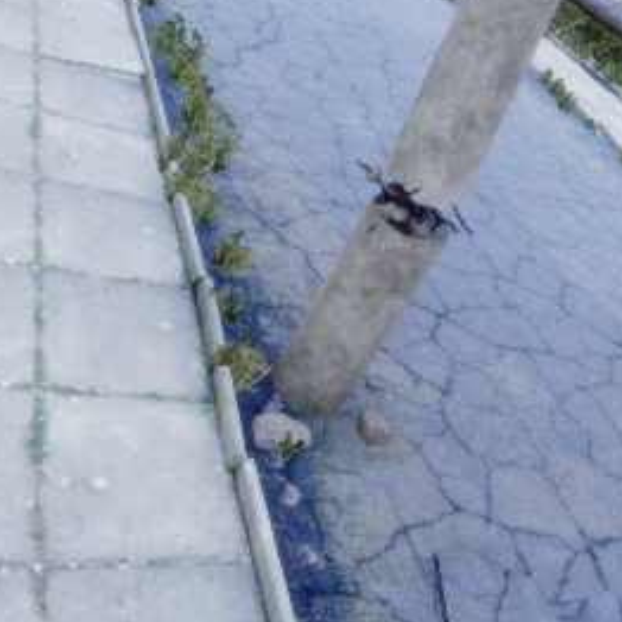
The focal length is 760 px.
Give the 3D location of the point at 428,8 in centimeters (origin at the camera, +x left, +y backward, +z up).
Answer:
(-256, -1587, 657)

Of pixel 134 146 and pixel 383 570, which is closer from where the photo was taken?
pixel 383 570

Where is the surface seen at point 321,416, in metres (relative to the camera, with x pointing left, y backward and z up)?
(-0.07, -4.82, -0.64)

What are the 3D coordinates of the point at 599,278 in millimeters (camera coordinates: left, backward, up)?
(-3264, -8495, 386)

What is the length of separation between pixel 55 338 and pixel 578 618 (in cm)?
338

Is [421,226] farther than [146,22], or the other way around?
[146,22]

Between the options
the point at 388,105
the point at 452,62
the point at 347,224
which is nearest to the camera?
the point at 452,62

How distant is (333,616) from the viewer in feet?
12.6

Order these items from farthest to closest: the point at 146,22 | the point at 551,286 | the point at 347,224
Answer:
1. the point at 146,22
2. the point at 551,286
3. the point at 347,224

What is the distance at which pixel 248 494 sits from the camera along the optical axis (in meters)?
4.00

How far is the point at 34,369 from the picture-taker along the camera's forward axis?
164 inches

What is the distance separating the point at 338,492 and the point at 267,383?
2.75 feet

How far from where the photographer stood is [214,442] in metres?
4.32

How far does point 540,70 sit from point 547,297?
30.8 ft

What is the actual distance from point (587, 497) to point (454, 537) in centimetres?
137

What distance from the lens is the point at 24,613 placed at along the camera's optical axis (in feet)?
10.6

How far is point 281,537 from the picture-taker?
4.04 meters

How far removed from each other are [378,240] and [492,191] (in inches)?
217

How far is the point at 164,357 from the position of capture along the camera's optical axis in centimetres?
465

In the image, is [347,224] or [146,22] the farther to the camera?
[146,22]

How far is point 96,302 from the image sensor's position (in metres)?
4.75

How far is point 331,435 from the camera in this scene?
15.6ft

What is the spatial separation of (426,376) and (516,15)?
9.37ft
